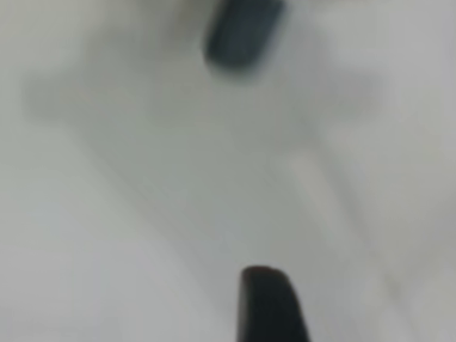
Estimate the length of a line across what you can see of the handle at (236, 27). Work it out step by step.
Physical size ≈ 2.2 cm
Edges: (217, 19), (268, 40)
Apparent size = √((268 − 217)² + (40 − 19)²) = 55 px
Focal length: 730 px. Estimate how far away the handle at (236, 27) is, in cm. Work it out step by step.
Distance from the camera = focal length × physical size / apparent size = 730 × 2.2 / 55 = 29.2 cm
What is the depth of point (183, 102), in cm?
35.2
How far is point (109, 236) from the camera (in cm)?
37.8
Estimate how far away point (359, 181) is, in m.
0.36
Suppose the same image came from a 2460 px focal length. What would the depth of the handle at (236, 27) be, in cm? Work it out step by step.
Distance from the camera = focal length × physical size / apparent size = 2460 × 2.2 / 55 = 98.4 cm
